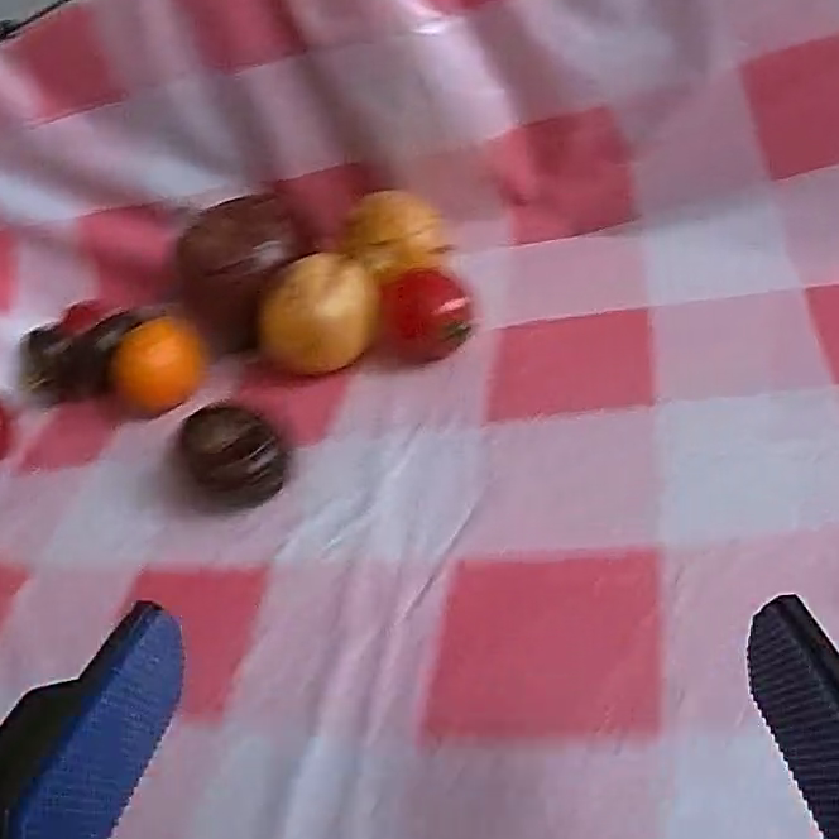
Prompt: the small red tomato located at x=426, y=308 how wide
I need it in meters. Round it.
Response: About 0.03 m.

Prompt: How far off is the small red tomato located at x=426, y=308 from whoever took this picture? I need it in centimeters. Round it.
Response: About 28 cm.

